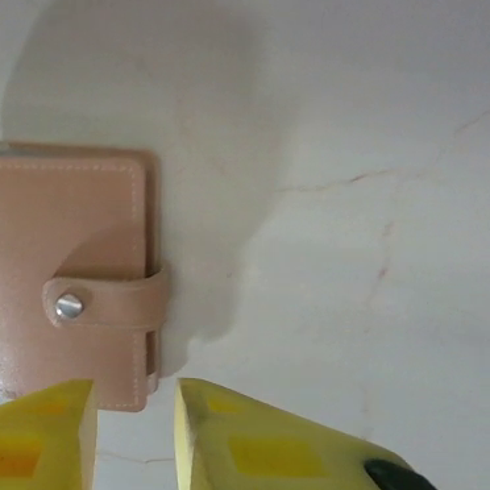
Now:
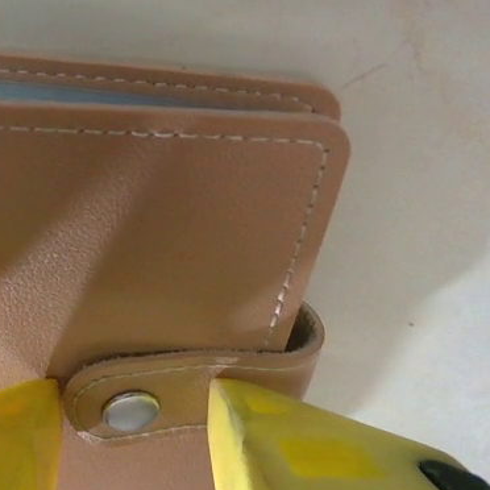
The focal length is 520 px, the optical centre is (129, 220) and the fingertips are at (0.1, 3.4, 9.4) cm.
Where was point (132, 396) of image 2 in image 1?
[68, 293]
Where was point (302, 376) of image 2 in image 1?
[160, 293]
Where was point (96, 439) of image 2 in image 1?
[53, 323]
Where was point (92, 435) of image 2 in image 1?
[51, 320]
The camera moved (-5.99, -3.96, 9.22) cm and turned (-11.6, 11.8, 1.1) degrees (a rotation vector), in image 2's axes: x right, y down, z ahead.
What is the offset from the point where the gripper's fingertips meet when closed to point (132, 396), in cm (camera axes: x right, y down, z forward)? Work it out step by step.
Match in image 1: (68, 293)
Lens distortion: small
Without the rotation = (68, 293) rotated by (11.6, -11.8, -1.1) degrees = (-44, 190)
Disparity in y = 190 - 396 = -206 px
Pixels from centre = 190 - 220 = -30 px
Depth = (focal length * move down - pixels from centre * move ahead) / disparity = (520 * (-3.96) - (-30) * 9.22) / (-206) = (-2059.2 - (-276.6)) / (-206) = -1782.6 / (-206) = 8.7 cm
Right of the camera = (x - centre x) * depth / focal length = (132 - 129) * 8.7 / 520 = 0.1 cm
Down from the camera = (y - centre y) * depth / focal length = (396 - 220) * 8.7 / 520 = 2.9 cm
From the fingertips = (right, down, depth) - fingertips = (0.1, 2.9, 8.7) - (0.1, 3.4, 9.4) = (0.0, -0.5, -0.7) cm
Would closing now pinch that exact spot? yes
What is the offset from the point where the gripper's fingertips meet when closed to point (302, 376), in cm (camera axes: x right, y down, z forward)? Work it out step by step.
Match in image 1: (160, 293)
Lens distortion: small
Without the rotation = (160, 293) rotated by (11.6, -11.8, -1.1) degrees = (53, 187)
Disparity in x = 53 - 302 = -249 px
Pixels from centre = 53 - 129 = -76 px
Depth = (focal length * move right - pixels from centre * move ahead) / disparity = (520 * (-5.99) - (-76) * 9.22) / (-249) = (-3114.8 - (-700.72)) / (-249) = -2414.08 / (-249) = 9.7 cm
Right of the camera = (x - centre x) * depth / focal length = (302 - 129) * 9.7 / 520 = 3.2 cm
Down from the camera = (y - centre y) * depth / focal length = (376 - 220) * 9.7 / 520 = 2.9 cm
From the fingertips = (right, down, depth) - fingertips = (3.2, 2.9, 9.7) - (0.1, 3.4, 9.4) = (3.1, -0.5, 0.3) cm
Would closing now pinch that exact spot? maybe
